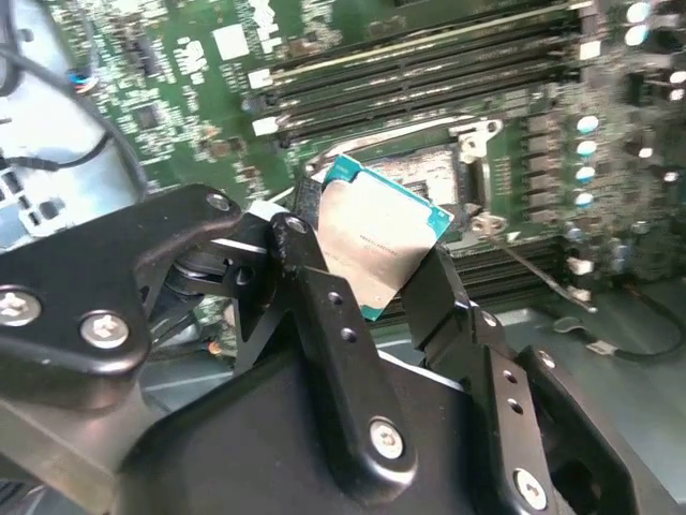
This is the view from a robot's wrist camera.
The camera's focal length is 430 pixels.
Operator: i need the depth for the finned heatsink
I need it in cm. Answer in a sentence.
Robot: I can't see the finned heatsink here.
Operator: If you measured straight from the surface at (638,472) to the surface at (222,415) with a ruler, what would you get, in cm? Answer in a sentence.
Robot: The distance of the surface at (638,472) from the surface at (222,415) is about 8.4 centimeters.
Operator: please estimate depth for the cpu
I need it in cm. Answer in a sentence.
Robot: The range from the camera to the cpu is 14.5 centimeters.
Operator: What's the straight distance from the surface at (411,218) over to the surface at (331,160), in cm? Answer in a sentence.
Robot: The distance of the surface at (411,218) from the surface at (331,160) is about 9.2 centimeters.
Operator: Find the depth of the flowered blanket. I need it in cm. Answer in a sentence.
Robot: This photo doesn't show any flowered blanket.
